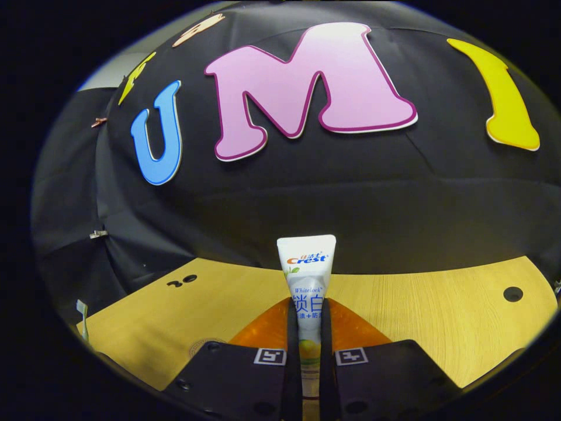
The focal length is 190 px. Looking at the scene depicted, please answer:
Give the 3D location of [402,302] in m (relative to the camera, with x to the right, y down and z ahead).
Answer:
(0.202, 0.180, 0.233)

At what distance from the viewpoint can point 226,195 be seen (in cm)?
40.8

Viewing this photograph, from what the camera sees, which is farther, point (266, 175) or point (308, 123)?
point (266, 175)

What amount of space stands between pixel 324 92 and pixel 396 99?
0.361 feet

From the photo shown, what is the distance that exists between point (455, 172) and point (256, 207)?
381 millimetres

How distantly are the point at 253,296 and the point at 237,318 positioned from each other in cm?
8.1

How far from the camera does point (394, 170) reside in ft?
0.786

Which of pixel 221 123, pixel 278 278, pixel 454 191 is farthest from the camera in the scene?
pixel 278 278

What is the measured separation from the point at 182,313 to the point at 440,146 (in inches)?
25.31

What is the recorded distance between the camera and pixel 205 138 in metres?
0.352

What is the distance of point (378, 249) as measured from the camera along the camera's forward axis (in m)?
0.315

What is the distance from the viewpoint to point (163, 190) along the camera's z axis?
1.682 feet

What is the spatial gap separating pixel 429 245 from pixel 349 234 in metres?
0.161

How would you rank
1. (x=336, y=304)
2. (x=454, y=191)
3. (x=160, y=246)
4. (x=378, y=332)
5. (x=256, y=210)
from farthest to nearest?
(x=160, y=246) > (x=256, y=210) > (x=454, y=191) > (x=336, y=304) > (x=378, y=332)

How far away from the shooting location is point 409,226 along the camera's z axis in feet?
0.870

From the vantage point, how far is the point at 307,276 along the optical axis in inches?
5.09

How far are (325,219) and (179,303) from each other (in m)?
0.449

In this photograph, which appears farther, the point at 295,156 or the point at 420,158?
the point at 295,156

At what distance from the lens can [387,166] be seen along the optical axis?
0.242 m

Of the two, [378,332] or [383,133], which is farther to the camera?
[383,133]

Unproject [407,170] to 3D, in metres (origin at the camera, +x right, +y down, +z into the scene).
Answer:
(0.189, -0.071, 0.229)

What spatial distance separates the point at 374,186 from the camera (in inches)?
10.44

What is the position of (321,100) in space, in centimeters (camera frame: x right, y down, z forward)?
(5.5, -19.3, 23.7)
